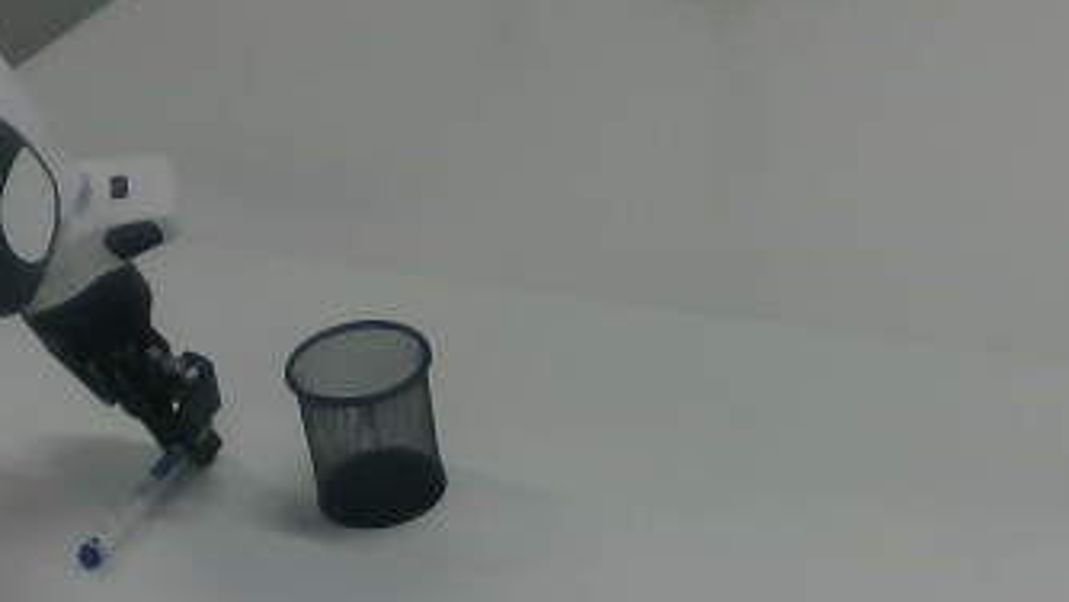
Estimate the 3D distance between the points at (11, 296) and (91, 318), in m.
0.137
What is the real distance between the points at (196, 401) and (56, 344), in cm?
9.3
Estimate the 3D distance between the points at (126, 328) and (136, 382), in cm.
4.9
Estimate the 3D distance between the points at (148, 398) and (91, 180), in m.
0.152
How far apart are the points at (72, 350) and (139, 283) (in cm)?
5.8
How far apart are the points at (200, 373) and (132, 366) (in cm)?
4.5
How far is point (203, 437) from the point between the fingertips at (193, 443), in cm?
4.1
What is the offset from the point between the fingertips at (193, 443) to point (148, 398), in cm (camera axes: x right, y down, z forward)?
-1.9, -3.1, -7.3
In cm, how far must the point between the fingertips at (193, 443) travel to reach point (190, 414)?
8.6
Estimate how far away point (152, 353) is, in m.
1.195
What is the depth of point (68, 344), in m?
1.168
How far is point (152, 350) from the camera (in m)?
1.195
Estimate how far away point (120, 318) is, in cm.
117.0
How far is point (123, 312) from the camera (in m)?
1.170
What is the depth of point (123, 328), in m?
1.174
